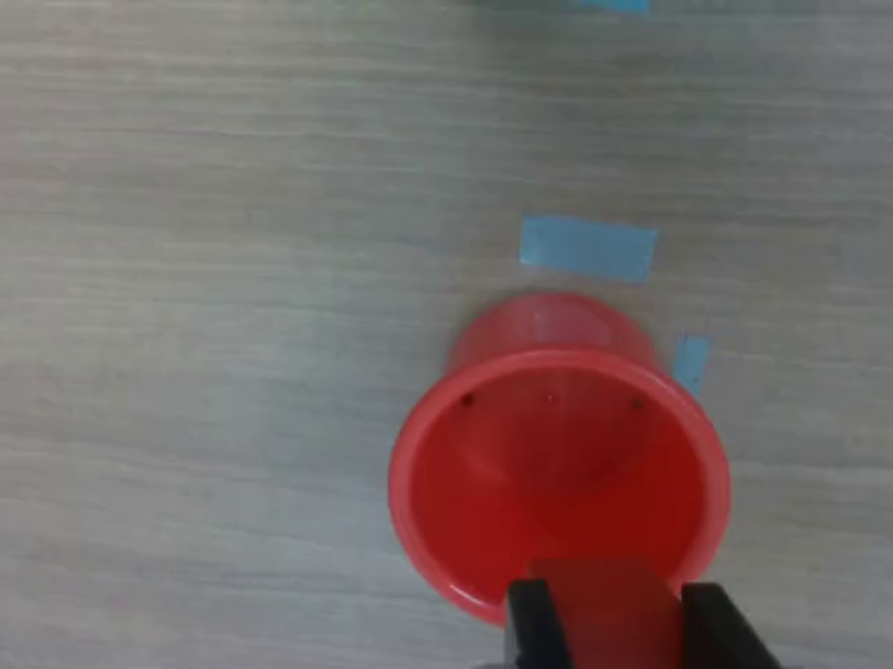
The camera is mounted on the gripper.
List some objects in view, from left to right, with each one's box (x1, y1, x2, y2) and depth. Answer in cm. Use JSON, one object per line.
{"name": "red plastic cup", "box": [389, 293, 730, 624], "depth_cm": 30.6}
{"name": "blue tape piece", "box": [519, 216, 659, 283], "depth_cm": 28.7}
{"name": "blue tape piece", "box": [673, 336, 710, 396], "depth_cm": 29.7}

